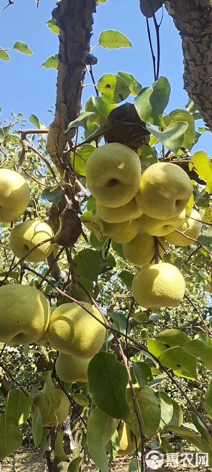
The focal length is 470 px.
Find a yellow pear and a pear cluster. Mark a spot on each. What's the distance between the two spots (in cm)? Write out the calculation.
Yellow pear: pixel (113, 175), depth ≈ 64.7 cm
Pear cluster: pixel (143, 218), depth ≈ 72.9 cm
Offset in the image plane ≈ 7.4 cm
Depth offset = 72.9 - 64.7 = 8.2 cm
Distance = √(offset in the image plane² + depth offset²) = √(7.4² + 8.2²) = 11.0 cm
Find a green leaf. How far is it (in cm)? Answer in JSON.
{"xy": [108, 384], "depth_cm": 61.1}
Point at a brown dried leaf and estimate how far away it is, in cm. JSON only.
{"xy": [126, 127], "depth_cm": 68.8}
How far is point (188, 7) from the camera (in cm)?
93.8
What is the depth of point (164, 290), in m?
0.722
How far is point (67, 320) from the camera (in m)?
0.692
